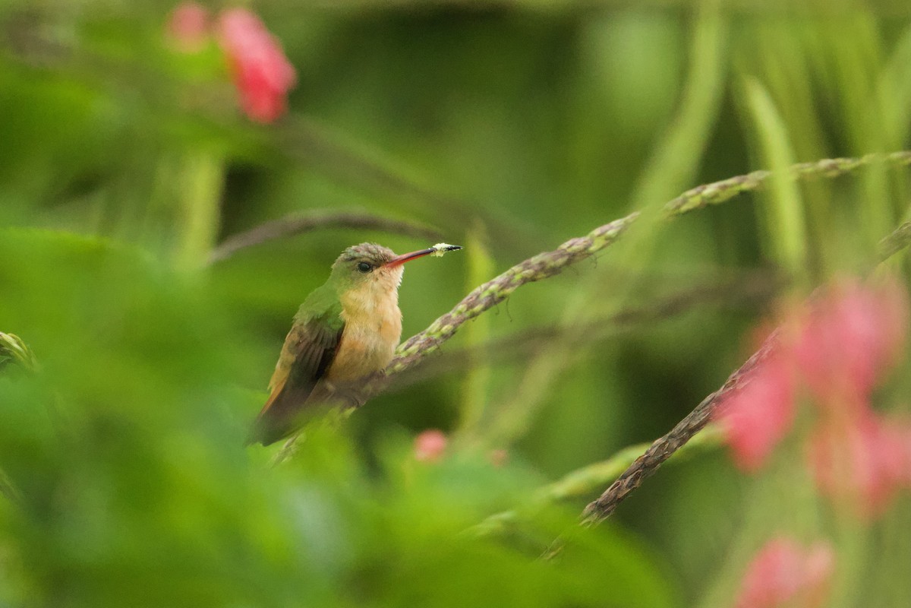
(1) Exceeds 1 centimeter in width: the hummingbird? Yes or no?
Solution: Yes.
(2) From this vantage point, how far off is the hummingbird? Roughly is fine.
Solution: 47 centimeters.
